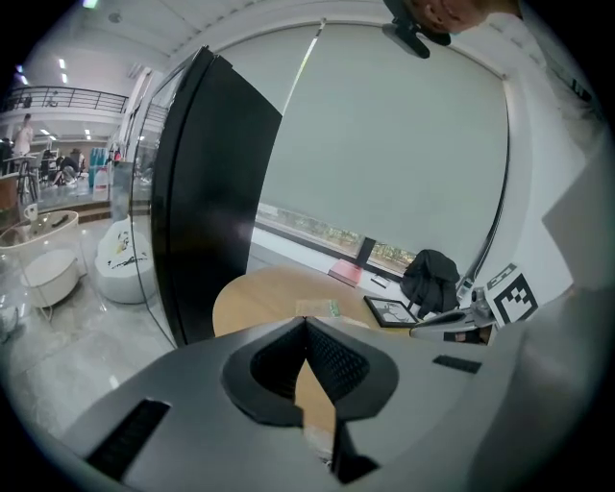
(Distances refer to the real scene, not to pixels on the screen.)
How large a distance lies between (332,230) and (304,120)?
0.81 m

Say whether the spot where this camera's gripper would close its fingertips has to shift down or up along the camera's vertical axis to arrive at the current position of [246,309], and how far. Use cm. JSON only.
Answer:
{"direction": "down", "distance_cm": 10.0}

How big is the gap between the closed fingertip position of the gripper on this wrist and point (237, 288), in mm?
350

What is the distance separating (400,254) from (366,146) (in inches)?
30.30

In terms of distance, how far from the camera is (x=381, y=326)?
40.3 cm

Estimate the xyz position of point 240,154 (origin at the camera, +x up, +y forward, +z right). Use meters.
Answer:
(0.293, 0.387, -0.200)

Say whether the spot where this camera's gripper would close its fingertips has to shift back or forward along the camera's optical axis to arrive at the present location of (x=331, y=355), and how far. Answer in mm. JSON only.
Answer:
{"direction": "back", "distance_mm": 34}

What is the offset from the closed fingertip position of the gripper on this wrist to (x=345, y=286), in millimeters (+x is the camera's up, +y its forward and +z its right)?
(-111, 477, 163)

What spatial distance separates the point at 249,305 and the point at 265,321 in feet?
0.21

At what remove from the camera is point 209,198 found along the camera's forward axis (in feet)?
1.19

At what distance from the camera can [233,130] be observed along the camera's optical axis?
0.32m

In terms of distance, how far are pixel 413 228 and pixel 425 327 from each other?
0.83 metres

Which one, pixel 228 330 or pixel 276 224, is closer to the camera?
pixel 228 330

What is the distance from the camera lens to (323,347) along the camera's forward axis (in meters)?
0.08

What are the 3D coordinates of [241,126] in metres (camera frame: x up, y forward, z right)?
(0.361, 0.337, -0.187)

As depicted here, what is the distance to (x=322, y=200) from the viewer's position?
0.89 metres

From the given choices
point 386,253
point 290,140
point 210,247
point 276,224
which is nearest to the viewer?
point 210,247

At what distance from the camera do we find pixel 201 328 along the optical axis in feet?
1.60

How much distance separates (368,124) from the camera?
27.26 inches

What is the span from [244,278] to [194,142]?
406 mm

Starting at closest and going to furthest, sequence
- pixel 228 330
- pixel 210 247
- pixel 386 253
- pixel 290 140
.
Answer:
pixel 228 330
pixel 210 247
pixel 290 140
pixel 386 253

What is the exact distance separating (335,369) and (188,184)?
0.44 meters

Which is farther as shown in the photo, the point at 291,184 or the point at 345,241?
the point at 345,241

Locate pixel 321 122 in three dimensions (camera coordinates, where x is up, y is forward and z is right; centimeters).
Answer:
(80.4, 75.9, 10.7)

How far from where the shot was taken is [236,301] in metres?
0.34

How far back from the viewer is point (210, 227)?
401 mm

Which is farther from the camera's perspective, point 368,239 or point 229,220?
point 368,239
